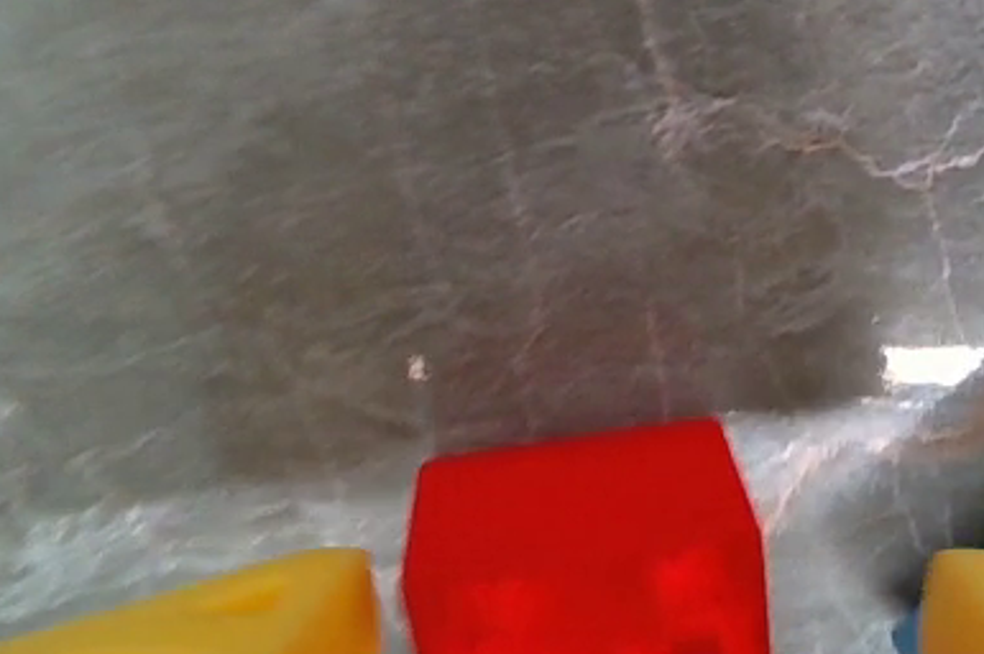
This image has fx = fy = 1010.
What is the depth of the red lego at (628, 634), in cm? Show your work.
Physical span ≈ 3.2 cm
Edges: (417, 650), (769, 625)
Apparent span = √((769 − 417)² + (650 − 625)²) = 353 px
Depth = focal length × physical span / apparent span = 1010 × 3.2 / 353 = 9.2 cm
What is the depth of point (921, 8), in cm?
9.8
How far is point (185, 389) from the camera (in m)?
0.103
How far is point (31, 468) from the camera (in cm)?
10.4
